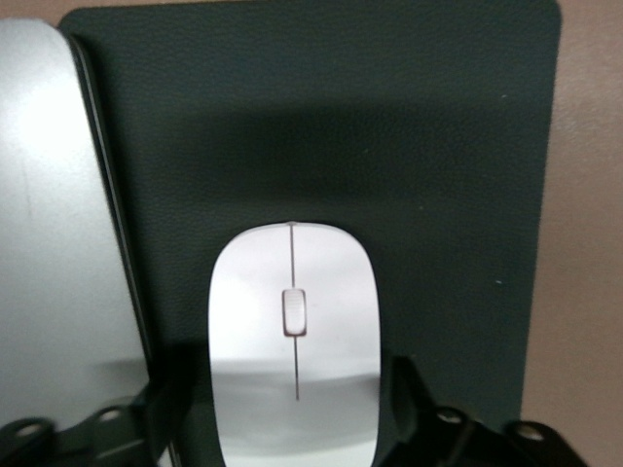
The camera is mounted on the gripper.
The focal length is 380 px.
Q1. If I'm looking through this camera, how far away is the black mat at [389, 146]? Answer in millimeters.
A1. 131 millimeters.

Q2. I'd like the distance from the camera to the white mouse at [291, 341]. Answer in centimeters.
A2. 12.8 centimeters.

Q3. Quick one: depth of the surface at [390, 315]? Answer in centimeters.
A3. 14.6 centimeters.

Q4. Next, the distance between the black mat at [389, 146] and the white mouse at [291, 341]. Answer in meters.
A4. 0.075 meters.

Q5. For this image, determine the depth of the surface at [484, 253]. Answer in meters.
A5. 0.142 meters.

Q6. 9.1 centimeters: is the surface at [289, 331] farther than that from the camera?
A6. Yes.

